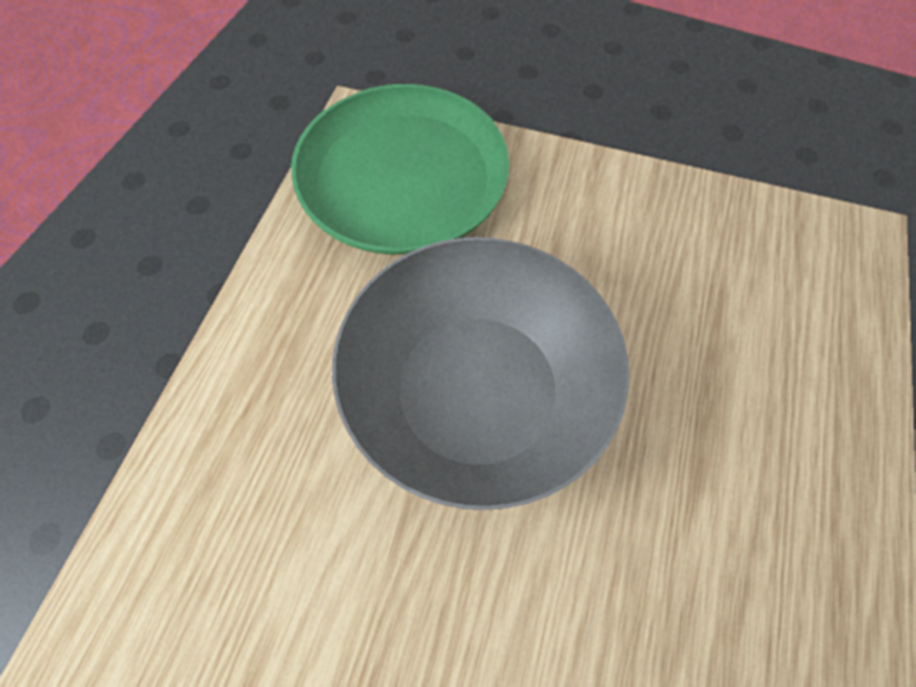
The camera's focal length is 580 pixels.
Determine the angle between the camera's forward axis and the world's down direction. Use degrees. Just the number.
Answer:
26
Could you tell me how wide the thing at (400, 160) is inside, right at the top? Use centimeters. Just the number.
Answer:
13
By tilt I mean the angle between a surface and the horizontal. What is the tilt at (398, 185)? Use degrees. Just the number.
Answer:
0
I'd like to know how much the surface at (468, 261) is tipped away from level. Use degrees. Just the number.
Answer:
61
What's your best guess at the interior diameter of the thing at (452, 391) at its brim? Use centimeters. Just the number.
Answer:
14
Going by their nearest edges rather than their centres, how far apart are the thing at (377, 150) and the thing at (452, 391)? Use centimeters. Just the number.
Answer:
3
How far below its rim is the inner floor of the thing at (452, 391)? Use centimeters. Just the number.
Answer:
4
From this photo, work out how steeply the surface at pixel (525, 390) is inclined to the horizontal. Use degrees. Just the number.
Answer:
0
